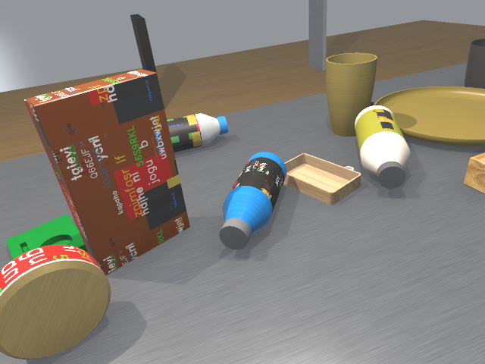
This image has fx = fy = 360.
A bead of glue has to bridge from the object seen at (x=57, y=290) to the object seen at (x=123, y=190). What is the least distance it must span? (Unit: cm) 3.0 centimeters.
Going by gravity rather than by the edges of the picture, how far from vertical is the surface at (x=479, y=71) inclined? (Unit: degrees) 4°.
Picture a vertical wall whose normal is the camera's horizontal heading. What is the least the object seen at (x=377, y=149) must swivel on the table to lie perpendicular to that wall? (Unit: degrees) 14°.
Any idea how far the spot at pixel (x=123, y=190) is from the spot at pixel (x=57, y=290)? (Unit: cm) 11.0 centimeters.
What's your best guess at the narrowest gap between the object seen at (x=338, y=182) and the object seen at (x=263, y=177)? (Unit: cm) 0.7 centimeters.
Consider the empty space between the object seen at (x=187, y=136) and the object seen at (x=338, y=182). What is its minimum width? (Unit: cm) 15.3 centimeters.
